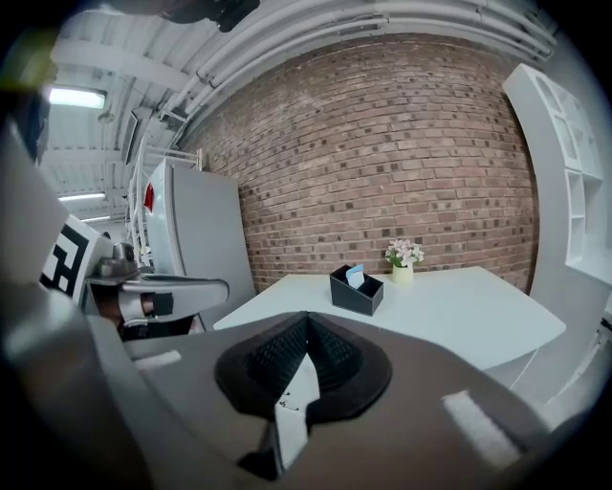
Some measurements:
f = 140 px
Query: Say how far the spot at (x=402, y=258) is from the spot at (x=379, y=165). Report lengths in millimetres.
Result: 498 mm or so.
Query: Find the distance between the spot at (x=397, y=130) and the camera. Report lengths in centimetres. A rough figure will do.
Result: That's 59 cm.
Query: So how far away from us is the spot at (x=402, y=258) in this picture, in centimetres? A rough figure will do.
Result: Around 56 cm.
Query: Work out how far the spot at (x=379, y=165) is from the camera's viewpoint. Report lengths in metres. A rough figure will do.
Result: I'd estimate 0.67 m.
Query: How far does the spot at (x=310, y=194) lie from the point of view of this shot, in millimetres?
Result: Depth: 848 mm.
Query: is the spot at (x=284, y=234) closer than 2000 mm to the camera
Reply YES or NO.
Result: YES
